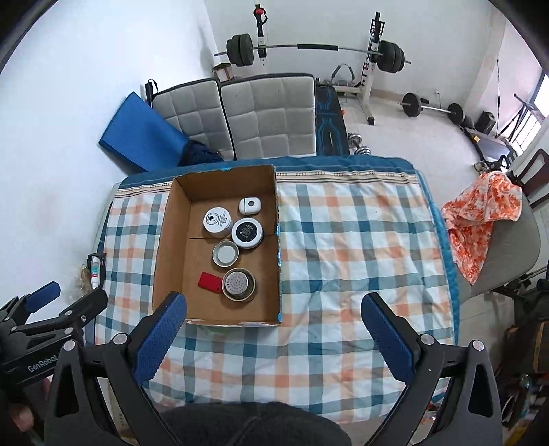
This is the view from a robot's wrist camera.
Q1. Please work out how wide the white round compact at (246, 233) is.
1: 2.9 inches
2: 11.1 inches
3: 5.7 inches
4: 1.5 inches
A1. 1

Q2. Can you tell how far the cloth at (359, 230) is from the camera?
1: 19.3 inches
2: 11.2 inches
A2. 1

